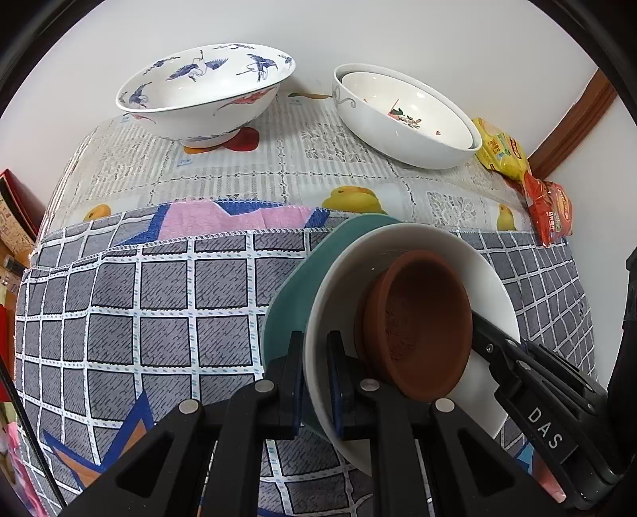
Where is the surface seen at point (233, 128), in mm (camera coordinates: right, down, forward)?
(-73, -133, 181)

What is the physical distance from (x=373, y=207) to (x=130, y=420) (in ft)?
0.823

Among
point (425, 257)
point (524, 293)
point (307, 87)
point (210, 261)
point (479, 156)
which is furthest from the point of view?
point (479, 156)

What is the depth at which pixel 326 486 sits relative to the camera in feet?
0.369

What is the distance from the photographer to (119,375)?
0.114 m

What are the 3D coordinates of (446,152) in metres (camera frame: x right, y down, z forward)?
(0.129, -0.122, 0.193)

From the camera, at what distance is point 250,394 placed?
0.236ft

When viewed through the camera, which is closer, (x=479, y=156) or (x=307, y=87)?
(x=307, y=87)

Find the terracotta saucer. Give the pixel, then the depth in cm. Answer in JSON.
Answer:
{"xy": [422, 326], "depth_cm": 12.2}

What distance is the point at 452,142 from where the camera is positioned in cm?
25.4

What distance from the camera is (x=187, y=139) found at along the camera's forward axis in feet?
0.560

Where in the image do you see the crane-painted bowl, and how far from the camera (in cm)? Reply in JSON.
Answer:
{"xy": [207, 96], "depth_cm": 21.8}

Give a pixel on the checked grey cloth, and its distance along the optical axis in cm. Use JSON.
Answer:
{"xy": [139, 302], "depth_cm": 13.9}

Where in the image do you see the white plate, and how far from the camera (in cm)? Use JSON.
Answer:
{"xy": [338, 298], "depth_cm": 10.7}

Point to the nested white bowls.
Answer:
(402, 123)

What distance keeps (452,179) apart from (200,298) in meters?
0.319

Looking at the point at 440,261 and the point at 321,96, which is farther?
the point at 321,96

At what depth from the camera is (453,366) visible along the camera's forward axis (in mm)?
106

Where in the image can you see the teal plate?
(295, 294)

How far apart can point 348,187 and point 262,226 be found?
0.302 ft

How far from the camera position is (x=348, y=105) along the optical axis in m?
0.196

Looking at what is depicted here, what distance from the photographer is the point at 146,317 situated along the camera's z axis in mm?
138

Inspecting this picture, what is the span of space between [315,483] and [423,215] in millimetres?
245
